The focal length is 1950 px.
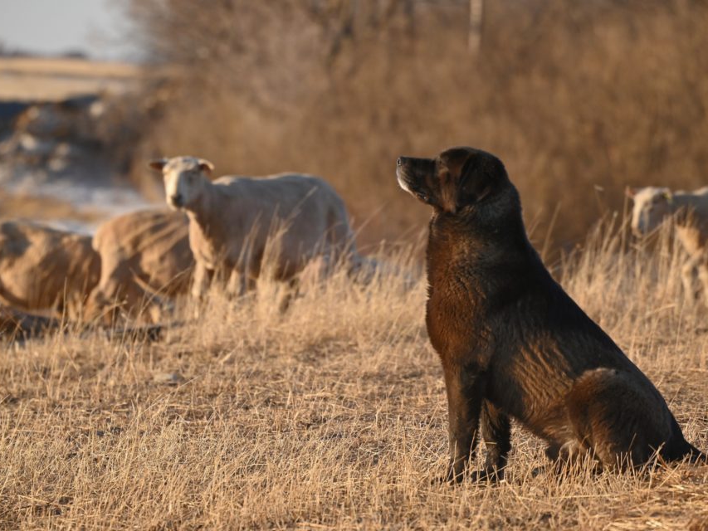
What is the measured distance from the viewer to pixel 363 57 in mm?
59624

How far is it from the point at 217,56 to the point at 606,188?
31.1 m

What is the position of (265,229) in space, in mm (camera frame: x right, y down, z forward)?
(-946, -385, 20786)

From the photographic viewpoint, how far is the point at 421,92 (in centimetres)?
5268

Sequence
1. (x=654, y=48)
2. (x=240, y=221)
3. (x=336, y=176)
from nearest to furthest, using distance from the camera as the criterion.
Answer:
(x=240, y=221), (x=654, y=48), (x=336, y=176)

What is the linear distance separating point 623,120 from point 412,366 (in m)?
28.5

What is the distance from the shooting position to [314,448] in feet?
36.5

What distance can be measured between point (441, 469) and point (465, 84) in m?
41.2

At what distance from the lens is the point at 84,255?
24515 millimetres

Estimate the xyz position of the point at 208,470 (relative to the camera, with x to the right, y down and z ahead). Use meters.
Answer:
(-0.76, 1.07, 10.21)

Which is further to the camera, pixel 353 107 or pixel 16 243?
pixel 353 107

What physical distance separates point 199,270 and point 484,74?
30.7 m

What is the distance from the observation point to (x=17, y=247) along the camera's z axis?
24629 mm

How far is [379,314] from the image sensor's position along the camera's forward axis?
17.0 metres

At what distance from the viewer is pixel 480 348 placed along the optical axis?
932 cm

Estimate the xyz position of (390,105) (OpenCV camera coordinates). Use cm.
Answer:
(100, -436, 5318)

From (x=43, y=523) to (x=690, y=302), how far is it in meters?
10.7

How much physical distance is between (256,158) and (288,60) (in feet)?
17.2

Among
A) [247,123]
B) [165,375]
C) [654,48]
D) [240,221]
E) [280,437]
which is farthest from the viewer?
[247,123]

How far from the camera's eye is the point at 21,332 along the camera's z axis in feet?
63.1

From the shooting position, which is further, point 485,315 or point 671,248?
point 671,248

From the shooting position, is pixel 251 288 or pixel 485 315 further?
pixel 251 288

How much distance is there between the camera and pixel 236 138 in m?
61.3
